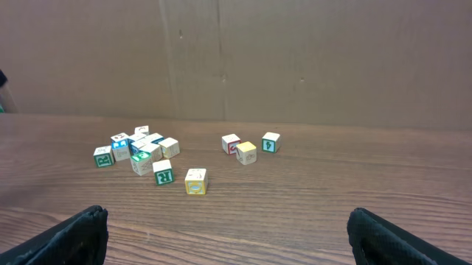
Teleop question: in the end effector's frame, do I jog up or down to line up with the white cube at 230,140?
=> down
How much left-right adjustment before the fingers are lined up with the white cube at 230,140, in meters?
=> 0.009 meters to the left
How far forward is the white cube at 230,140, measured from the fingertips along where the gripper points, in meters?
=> 0.360 meters
